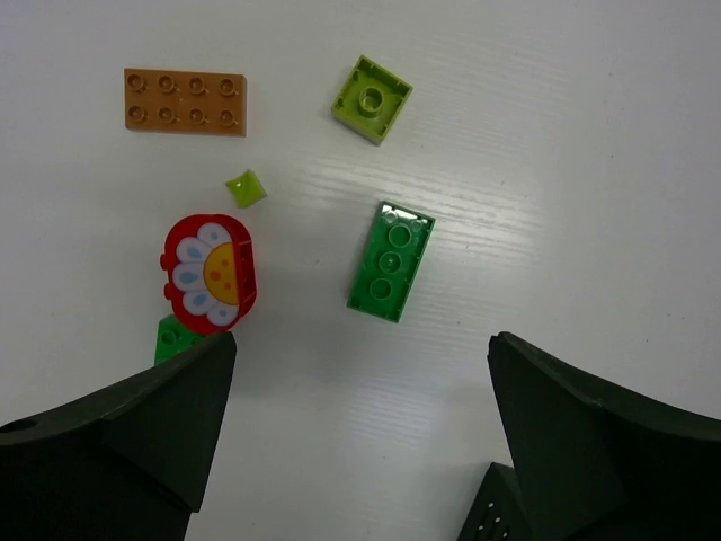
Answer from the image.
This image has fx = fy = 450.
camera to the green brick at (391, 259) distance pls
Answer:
approximately 0.258m
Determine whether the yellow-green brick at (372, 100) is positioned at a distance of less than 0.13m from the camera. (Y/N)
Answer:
N
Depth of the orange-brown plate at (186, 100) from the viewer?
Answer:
approximately 0.238m
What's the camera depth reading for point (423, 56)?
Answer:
approximately 0.247m
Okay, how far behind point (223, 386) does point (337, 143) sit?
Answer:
approximately 0.116m
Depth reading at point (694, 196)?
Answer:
approximately 0.266m
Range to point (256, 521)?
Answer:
approximately 0.282m
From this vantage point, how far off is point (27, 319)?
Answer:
approximately 0.258m
